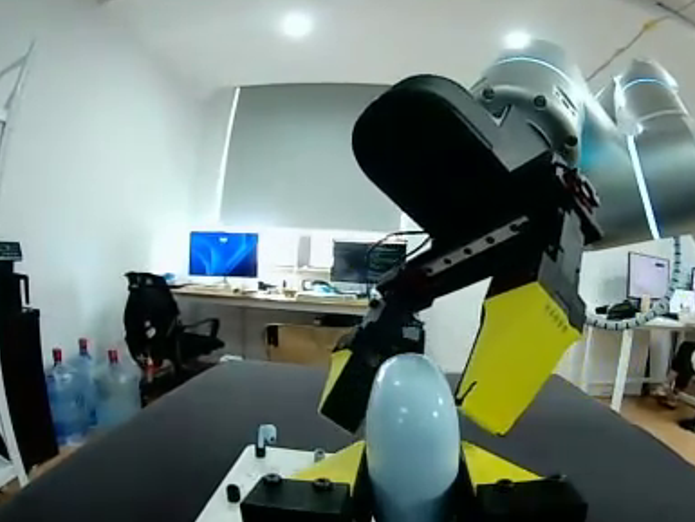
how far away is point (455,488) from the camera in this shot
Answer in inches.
3.4 inches.

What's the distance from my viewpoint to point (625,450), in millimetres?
310 millimetres.

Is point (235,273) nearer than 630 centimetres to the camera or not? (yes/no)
Yes.

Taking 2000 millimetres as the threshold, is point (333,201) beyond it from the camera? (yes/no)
Yes.

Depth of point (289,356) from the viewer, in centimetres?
149.3 centimetres.

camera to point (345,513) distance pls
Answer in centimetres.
6.9 centimetres.

